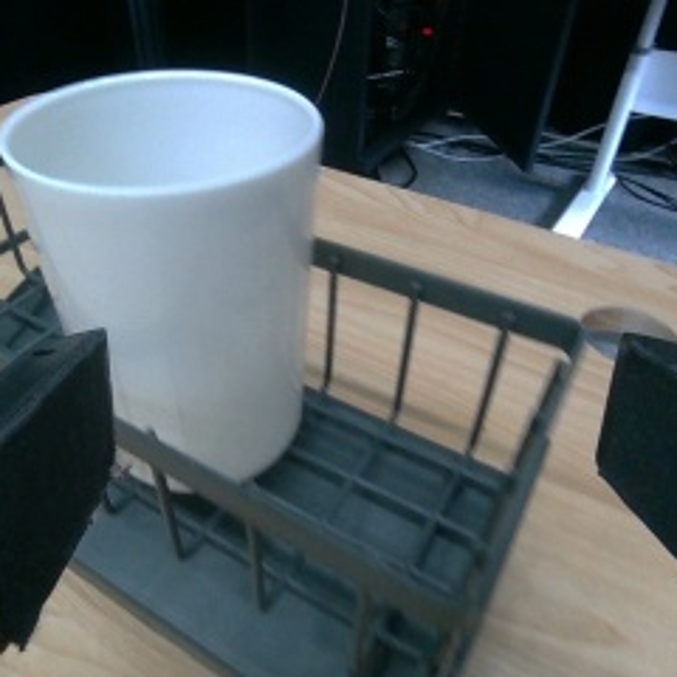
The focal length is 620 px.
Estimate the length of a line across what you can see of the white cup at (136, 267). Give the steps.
Real span ≈ 6.3 cm
Opposite edges: (42, 260), (306, 281)
Span in the image = sqrt((306 - 42)^2 + (281 - 260)^2) = 265 px
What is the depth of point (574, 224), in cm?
149.2
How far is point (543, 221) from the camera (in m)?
1.551
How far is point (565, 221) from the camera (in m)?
1.499
